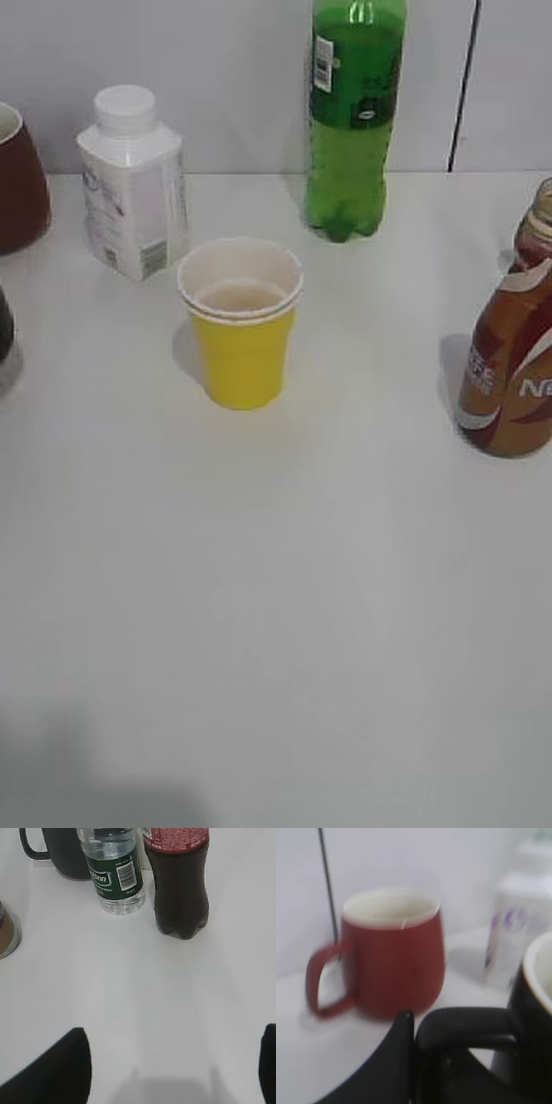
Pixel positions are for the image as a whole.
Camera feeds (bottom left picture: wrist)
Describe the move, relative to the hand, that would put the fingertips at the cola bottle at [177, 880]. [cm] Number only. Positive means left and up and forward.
(-0.5, +3.0, +21.3)
